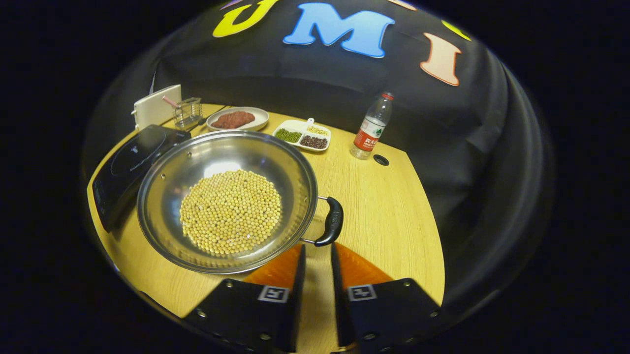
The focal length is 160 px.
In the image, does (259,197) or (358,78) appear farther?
(358,78)

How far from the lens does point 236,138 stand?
0.242 m

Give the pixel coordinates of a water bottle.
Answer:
(371, 127)

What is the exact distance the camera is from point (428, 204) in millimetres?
335

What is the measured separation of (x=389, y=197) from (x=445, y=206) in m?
0.451

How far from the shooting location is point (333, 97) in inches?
18.18

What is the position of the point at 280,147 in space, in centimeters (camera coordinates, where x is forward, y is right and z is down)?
(23.9, -5.6, -6.0)

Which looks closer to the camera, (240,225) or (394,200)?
(240,225)

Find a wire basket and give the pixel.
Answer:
(188, 112)

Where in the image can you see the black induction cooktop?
(131,160)

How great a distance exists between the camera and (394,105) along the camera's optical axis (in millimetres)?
429

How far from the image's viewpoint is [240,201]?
0.687 feet

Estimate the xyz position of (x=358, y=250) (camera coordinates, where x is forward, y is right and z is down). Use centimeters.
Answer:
(21.8, 6.5, 12.4)

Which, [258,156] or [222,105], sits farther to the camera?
[222,105]

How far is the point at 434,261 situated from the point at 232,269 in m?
0.340

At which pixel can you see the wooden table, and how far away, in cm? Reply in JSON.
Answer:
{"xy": [389, 221], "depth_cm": 27.3}

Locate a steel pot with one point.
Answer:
[163, 196]

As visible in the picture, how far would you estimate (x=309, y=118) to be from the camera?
1.680 feet

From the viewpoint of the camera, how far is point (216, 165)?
235mm

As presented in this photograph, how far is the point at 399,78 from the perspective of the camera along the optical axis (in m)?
0.356

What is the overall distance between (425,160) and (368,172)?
0.353 metres

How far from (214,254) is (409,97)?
0.652 meters

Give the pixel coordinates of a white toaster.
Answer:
(157,105)
